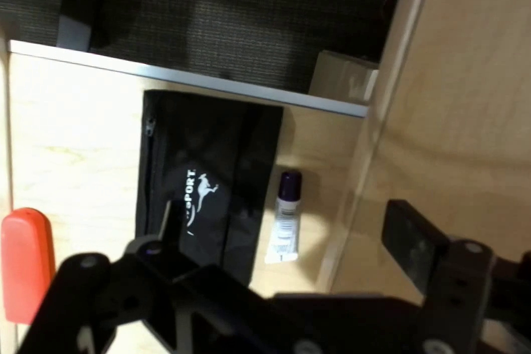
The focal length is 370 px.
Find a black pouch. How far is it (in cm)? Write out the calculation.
Position in the image: (206, 157)
Endpoints: (139, 177), (266, 196)
Span in pixels = sqrt((266 - 139)^2 + (196 - 177)^2) = 128 px
Real span: about 10.1 cm
Depth = focal length * real span / span in pixels = 370 * 10.1 / 128 = 29.2 cm
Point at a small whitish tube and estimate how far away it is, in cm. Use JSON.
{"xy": [284, 222], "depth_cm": 29.2}
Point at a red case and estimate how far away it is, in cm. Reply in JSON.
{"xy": [25, 268], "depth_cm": 32.7}
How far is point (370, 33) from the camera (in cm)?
89.4
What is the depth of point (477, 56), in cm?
18.4
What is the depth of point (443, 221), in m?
0.219
